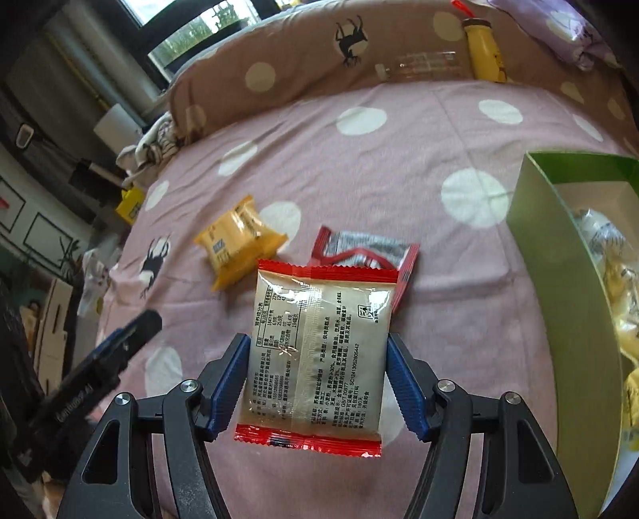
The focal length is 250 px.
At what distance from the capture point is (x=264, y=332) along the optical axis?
107 millimetres

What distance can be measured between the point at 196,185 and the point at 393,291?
1.168 feet

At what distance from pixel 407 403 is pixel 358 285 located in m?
0.057

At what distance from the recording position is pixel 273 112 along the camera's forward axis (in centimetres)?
38.7

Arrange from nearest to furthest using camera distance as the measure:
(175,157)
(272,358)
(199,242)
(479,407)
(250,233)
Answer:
1. (479,407)
2. (272,358)
3. (250,233)
4. (199,242)
5. (175,157)

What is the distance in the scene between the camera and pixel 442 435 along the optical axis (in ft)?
0.171

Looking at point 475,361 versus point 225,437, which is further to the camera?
point 225,437

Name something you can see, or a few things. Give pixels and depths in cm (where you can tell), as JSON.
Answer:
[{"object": "pink polka-dot bedspread", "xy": [359, 168], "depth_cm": 23.8}, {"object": "green box", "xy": [559, 279]}, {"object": "yellow bottle", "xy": [485, 55]}, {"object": "red-edged beige snack packet", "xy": [315, 355], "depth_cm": 10.2}, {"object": "orange snack pack", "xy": [237, 239], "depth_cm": 21.3}, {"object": "crumpled red wrapper", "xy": [366, 249], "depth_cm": 16.9}]

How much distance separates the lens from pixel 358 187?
0.226 m

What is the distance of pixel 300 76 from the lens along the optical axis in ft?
1.219

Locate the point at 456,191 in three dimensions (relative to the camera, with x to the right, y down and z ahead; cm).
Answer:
(12.4, -7.3, 18.6)

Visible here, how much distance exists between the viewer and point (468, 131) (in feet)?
0.692

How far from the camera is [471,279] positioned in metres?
0.151

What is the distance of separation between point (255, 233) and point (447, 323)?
0.552 feet

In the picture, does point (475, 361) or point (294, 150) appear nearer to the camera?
point (475, 361)

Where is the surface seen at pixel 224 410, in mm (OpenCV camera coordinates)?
(-33, 48, 72)

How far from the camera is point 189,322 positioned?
0.740ft

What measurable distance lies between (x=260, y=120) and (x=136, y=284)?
1.143 ft
